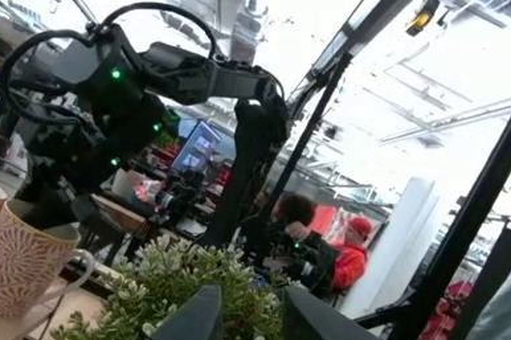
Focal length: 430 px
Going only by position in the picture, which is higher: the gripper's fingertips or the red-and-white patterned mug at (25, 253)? The red-and-white patterned mug at (25, 253)
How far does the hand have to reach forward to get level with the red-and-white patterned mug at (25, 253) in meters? 0.303 meters
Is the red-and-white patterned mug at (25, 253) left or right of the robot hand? Left
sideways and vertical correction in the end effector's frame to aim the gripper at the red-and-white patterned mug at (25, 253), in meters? 0.207 meters left, then 0.114 meters down
